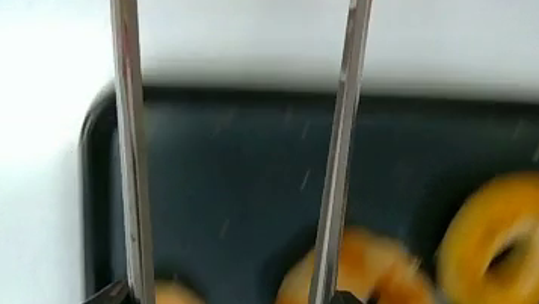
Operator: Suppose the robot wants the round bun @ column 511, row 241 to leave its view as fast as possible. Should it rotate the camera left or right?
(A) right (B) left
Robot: (B) left
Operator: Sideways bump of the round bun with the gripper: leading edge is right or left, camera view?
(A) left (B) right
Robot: (B) right
